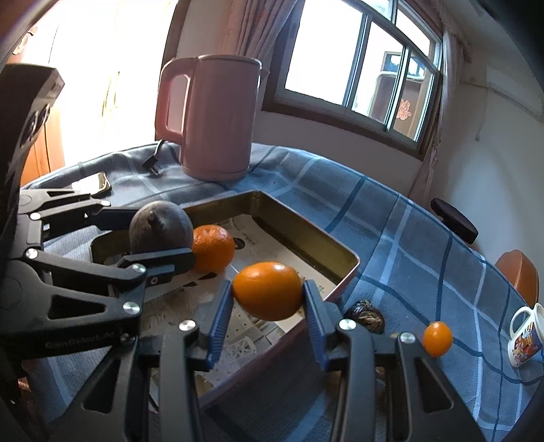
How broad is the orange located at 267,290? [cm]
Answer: 3.8 cm
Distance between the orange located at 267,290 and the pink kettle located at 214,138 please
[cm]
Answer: 29.8 cm
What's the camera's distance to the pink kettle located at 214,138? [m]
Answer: 0.317 m
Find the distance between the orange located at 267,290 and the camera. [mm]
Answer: 103 mm
